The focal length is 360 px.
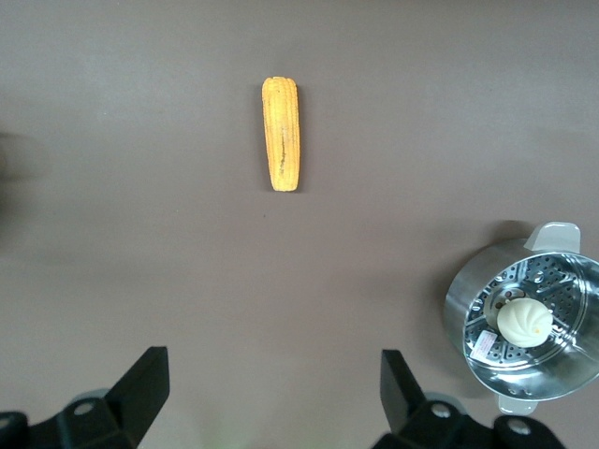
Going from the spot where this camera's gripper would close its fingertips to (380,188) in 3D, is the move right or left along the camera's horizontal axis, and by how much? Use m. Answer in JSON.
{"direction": "right", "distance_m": 0.129}

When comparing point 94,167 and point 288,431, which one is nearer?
point 94,167

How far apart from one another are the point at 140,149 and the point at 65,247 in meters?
0.204

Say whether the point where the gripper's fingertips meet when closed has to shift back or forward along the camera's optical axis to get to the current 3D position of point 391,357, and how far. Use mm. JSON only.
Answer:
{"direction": "back", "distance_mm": 24}

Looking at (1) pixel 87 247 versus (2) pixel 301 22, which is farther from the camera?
(1) pixel 87 247

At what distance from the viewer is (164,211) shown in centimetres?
55.5

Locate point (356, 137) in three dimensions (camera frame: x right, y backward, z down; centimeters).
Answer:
(7.9, -53.0, -13.0)

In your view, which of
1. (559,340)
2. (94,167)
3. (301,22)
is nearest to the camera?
(301,22)

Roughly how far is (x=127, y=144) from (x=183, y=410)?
0.462 metres

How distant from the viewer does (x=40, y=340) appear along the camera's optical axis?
1.986 ft

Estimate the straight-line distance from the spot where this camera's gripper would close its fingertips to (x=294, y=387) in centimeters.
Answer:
51.2

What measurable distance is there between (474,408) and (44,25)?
903 mm

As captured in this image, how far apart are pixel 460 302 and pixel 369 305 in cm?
13.8

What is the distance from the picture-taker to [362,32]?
49.8 cm

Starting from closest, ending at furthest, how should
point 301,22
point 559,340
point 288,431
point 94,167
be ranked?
point 301,22 → point 94,167 → point 559,340 → point 288,431

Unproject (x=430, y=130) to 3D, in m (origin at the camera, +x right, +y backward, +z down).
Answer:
(0.187, -0.527, -0.140)

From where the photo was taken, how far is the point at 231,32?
0.498m

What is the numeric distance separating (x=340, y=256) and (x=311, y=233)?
6.0 cm

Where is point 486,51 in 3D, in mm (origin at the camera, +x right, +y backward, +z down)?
(259, -503, -244)

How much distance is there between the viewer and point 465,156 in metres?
0.536

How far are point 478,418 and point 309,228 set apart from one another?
463mm

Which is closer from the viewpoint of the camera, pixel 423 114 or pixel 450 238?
pixel 423 114

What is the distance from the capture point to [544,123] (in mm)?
525

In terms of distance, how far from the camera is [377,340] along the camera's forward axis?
60.6cm

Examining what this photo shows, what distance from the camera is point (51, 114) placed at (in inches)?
20.55

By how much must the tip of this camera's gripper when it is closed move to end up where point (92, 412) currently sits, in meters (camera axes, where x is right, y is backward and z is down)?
(-0.050, 0.060, -0.006)

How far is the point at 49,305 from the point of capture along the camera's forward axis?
0.590m
